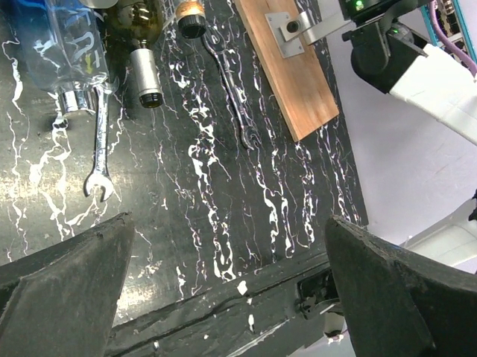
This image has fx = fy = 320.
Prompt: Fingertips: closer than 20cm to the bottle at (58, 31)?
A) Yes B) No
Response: B) No

